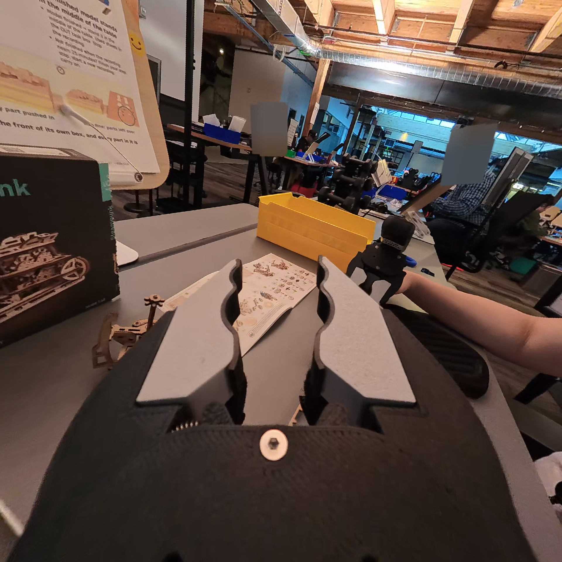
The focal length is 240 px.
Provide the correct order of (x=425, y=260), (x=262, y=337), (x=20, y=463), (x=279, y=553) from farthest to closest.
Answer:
(x=425, y=260) > (x=262, y=337) > (x=20, y=463) > (x=279, y=553)

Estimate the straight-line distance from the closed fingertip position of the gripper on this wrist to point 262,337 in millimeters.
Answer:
195

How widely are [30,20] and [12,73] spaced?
0.058 m

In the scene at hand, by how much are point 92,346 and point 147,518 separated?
0.274 m

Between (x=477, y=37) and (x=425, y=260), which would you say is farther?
(x=477, y=37)

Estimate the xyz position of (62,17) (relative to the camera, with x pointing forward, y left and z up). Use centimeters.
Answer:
(25.3, 23.4, 28.3)

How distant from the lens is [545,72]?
392.1cm

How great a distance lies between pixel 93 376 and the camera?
0.733ft

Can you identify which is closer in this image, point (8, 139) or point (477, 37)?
point (8, 139)

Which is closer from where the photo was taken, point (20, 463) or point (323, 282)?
point (323, 282)

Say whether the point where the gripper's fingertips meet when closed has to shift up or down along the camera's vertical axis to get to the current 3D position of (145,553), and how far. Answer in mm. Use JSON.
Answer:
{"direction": "down", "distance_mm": 58}

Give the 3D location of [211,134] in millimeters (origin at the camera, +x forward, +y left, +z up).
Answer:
(2215, 650, 1379)

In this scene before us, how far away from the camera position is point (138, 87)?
0.330 meters

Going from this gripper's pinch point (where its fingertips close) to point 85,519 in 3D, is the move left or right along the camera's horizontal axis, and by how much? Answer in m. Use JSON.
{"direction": "left", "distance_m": 0.033}

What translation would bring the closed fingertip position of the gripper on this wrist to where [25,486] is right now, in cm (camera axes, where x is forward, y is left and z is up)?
(0.1, 16.6, -14.8)

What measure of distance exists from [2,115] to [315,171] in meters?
5.008

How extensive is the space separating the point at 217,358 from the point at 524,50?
6967 mm

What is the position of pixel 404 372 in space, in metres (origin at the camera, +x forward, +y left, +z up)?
(0.069, -0.036, -0.027)

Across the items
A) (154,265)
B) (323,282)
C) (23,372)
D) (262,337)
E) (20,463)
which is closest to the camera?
(323,282)

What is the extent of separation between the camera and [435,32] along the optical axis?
14.257 feet

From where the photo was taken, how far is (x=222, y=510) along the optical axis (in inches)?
1.64

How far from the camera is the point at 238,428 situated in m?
0.053

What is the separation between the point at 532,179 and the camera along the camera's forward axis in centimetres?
493.2

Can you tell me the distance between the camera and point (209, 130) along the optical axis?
2.195 m

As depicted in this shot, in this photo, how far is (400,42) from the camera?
4.574 m

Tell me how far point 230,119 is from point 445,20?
5.077 metres

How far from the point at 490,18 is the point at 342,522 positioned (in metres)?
6.719
